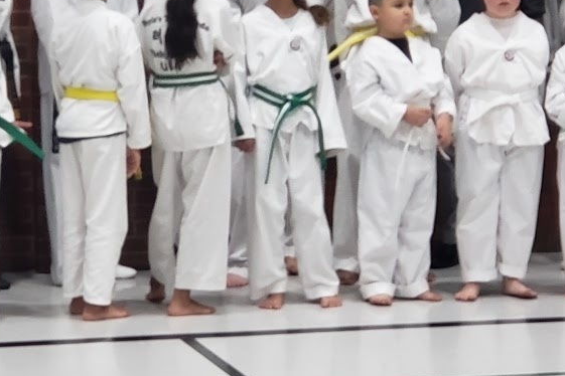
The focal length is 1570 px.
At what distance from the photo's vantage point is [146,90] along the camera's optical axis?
5.80 m

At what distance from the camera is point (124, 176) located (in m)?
5.72

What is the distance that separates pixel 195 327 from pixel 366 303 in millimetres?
820

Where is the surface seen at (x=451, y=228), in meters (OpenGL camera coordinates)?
(0.75, -0.18, -7.05)

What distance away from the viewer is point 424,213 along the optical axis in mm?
6131

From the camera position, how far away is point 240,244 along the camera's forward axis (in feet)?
21.5

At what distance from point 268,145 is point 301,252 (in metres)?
0.44

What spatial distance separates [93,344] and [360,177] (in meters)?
1.46

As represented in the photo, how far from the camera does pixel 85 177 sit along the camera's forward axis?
18.7ft

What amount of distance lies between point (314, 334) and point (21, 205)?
6.47 ft

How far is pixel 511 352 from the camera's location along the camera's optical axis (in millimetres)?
5133

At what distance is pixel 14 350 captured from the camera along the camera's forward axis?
17.0 ft

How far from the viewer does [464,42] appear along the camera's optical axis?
6151mm

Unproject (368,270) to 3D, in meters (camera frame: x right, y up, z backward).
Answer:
(0.33, -0.32, -6.10)

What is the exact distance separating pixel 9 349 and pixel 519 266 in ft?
6.90

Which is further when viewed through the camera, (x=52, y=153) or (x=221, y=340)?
(x=52, y=153)

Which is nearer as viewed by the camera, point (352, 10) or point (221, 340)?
point (221, 340)

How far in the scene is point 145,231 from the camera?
278 inches

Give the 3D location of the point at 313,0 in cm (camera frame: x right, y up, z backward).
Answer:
(13, 77, -649)

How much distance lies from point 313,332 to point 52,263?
5.18 ft

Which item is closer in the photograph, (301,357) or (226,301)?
(301,357)
